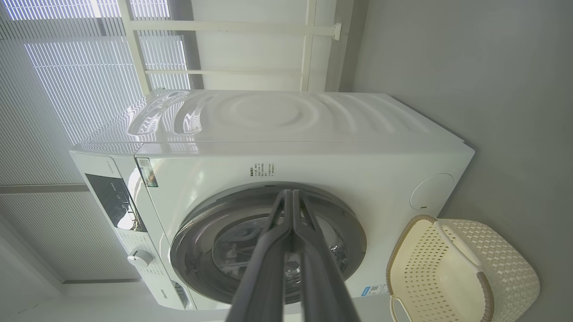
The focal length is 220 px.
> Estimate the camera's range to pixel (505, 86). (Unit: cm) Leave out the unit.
41
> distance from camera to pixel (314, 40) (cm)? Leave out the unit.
113
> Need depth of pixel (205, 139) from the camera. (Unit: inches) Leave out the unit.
18
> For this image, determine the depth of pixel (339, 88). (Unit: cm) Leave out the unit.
112
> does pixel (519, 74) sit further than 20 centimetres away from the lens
Yes
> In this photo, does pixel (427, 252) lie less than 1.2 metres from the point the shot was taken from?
Yes
